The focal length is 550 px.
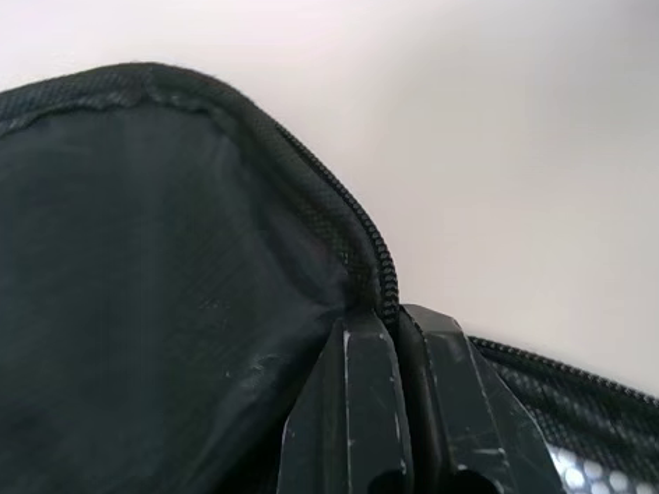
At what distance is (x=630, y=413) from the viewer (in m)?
0.098

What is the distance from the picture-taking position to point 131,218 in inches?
4.35

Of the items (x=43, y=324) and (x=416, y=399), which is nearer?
(x=416, y=399)

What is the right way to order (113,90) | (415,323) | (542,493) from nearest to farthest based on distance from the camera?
(542,493) < (415,323) < (113,90)

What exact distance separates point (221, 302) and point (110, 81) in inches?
2.32

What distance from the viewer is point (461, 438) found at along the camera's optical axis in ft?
0.198

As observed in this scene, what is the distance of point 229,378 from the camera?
92 mm

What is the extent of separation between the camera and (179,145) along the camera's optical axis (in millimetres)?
116

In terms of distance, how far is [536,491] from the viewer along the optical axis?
56 millimetres

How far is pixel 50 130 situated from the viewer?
122mm

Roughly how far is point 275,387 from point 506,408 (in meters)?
0.038

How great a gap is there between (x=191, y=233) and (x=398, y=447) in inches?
2.50

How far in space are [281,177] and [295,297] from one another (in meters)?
0.025

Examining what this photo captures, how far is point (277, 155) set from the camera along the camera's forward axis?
0.110m

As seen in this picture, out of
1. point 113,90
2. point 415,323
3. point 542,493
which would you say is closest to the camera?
point 542,493

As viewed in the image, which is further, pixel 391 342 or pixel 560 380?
pixel 560 380

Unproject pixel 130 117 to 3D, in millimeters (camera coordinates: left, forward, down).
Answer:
(43, 121, -28)

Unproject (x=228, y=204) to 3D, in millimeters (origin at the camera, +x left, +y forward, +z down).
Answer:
(20, 108, -8)

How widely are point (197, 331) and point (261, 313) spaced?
12mm

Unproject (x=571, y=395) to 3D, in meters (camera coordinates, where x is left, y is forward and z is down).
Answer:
(-0.045, 0.099, 0.027)

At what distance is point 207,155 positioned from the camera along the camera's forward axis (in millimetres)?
114

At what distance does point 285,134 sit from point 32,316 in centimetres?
5.9

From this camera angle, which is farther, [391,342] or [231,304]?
[231,304]
